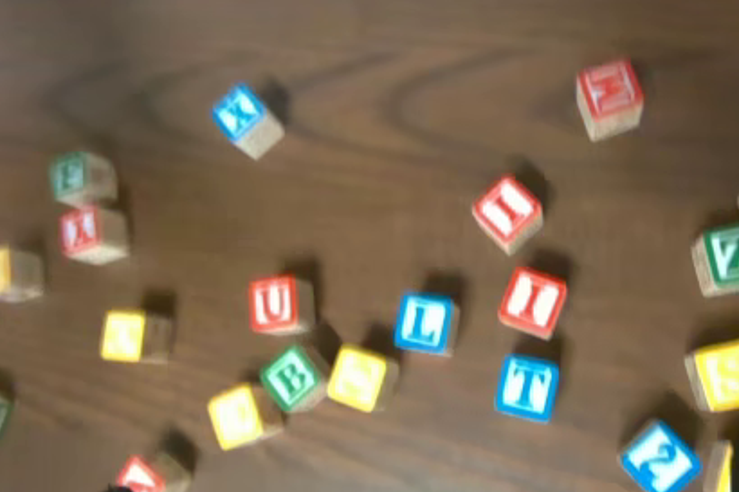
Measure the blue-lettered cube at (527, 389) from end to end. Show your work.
Real size: about 3.1 cm
Edge pixels: (522, 416), (533, 360)
Apparent size = sqrt((533 - 522)^2 + (416 - 360)^2) = 57 px
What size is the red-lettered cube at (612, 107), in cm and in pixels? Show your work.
Real size: about 4.0 cm
Edge pixels: (598, 66), (621, 131)
Apparent size = sqrt((621 - 598)^2 + (131 - 66)^2) = 69 px
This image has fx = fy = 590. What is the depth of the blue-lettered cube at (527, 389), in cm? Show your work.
Distance = focal length * real size / apparent size = 590 * 3.1 / 57 = 32.1 cm
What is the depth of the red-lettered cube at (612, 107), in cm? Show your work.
Distance = focal length * real size / apparent size = 590 * 4.0 / 69 = 34.2 cm
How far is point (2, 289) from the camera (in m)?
0.415
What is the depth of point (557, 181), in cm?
36.2
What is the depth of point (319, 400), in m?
0.376
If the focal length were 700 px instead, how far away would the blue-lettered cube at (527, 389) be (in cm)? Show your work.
Distance = focal length * real size / apparent size = 700 * 3.1 / 57 = 38.1 cm
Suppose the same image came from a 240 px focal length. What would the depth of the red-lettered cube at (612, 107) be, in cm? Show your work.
Distance = focal length * real size / apparent size = 240 * 4.0 / 69 = 13.9 cm
